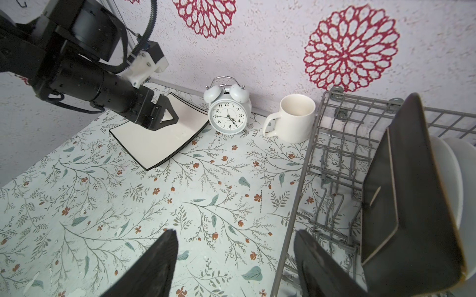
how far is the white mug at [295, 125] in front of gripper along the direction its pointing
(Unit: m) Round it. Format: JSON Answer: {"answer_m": 0.31}
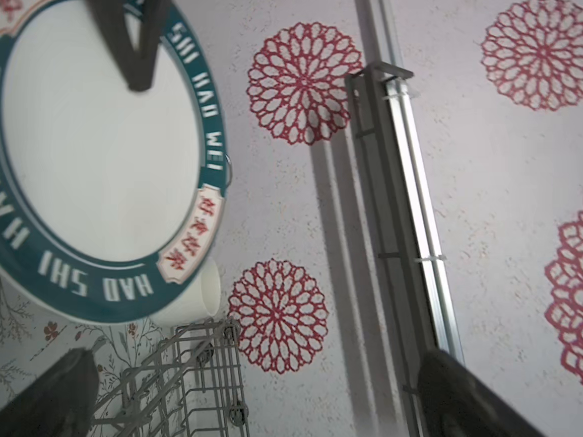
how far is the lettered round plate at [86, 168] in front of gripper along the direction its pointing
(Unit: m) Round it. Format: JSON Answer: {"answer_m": 0.10}
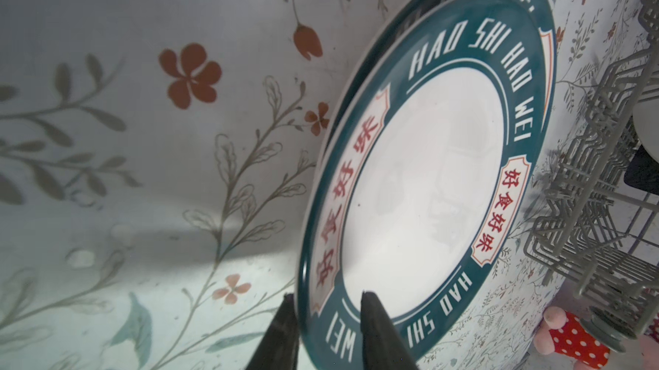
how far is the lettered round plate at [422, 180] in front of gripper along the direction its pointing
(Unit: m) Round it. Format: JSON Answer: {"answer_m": 0.05}
